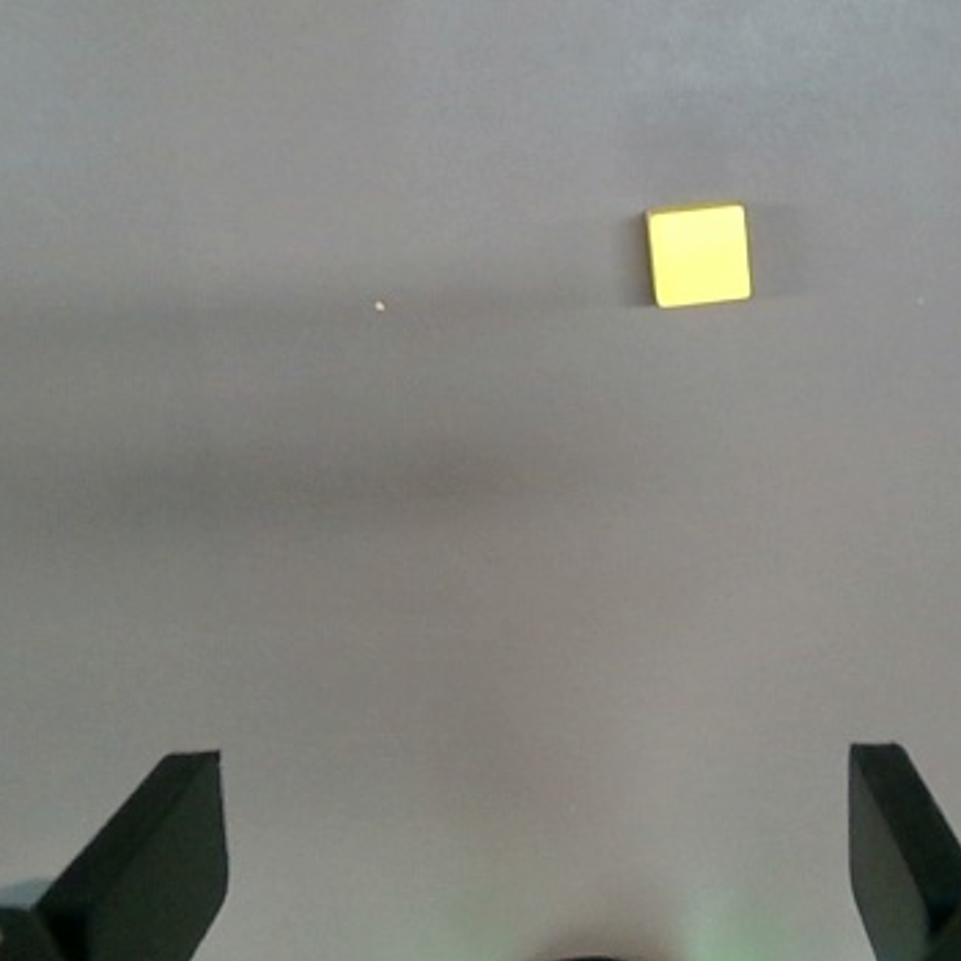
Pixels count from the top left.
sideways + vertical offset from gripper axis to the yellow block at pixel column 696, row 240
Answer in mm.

61 millimetres to the right, 87 millimetres up

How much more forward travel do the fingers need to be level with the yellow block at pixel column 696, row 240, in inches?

16.1 inches

